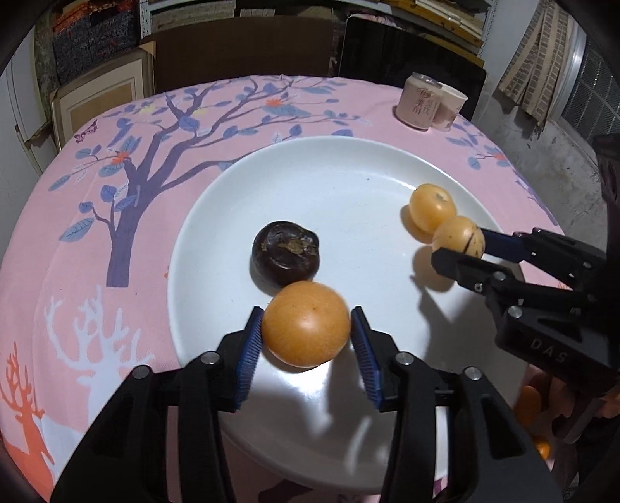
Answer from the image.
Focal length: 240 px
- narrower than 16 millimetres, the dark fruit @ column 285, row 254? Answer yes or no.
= No
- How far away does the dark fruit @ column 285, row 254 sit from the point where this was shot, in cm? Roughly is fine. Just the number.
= 13
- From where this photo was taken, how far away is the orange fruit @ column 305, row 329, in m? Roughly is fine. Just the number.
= 0.10
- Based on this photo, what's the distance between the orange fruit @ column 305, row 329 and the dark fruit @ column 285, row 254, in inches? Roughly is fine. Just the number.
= 2
